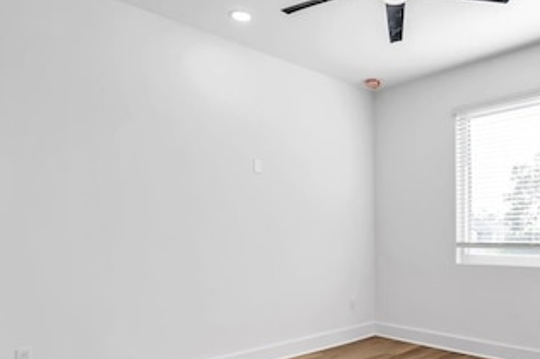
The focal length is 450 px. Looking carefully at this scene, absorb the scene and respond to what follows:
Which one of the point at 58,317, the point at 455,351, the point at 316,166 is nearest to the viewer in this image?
the point at 58,317

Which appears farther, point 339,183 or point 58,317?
point 339,183

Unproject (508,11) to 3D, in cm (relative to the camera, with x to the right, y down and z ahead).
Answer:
(165, -116, 297)

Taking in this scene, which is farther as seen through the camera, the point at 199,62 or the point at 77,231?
the point at 199,62

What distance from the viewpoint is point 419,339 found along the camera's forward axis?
408 cm

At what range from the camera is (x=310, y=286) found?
414 centimetres

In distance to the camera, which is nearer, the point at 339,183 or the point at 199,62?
the point at 199,62

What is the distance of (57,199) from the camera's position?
3.13 m

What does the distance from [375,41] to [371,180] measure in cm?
158

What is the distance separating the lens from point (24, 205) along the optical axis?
3024mm

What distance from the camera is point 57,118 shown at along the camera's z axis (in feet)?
10.5

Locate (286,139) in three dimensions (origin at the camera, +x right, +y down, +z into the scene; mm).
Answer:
(192, -340, 4187)

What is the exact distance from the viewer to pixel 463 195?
3.93m

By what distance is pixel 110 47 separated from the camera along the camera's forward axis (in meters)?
3.42

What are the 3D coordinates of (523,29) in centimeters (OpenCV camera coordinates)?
(192, -113, 321)

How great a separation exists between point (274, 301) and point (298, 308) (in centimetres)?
28

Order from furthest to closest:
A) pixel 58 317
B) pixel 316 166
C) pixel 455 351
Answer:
pixel 316 166 > pixel 455 351 > pixel 58 317

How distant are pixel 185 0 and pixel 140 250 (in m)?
1.70

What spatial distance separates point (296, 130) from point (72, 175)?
1854mm

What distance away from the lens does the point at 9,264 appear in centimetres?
294

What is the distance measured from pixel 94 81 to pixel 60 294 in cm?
137

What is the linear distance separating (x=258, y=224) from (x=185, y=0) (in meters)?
1.71

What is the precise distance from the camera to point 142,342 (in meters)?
3.27
